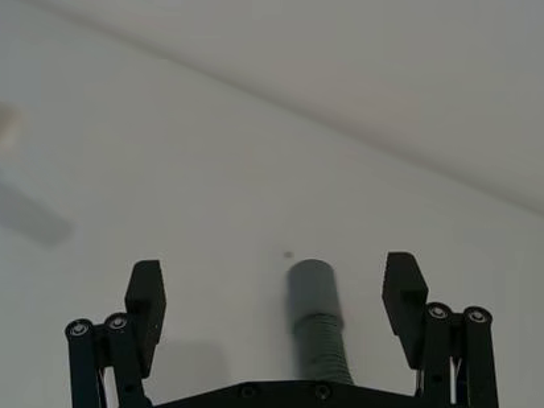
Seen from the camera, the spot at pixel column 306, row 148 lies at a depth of 38.5 centimetres.
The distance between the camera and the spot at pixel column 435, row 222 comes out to 34.0 centimetres.
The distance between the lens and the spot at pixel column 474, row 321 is 14.7 centimetres.
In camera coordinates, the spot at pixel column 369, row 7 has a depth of 34.6 centimetres.
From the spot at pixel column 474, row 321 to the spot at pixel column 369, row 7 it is 25.8 centimetres.
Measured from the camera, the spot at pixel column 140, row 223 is 30.9 centimetres away.
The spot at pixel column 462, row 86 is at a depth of 34.4 centimetres.
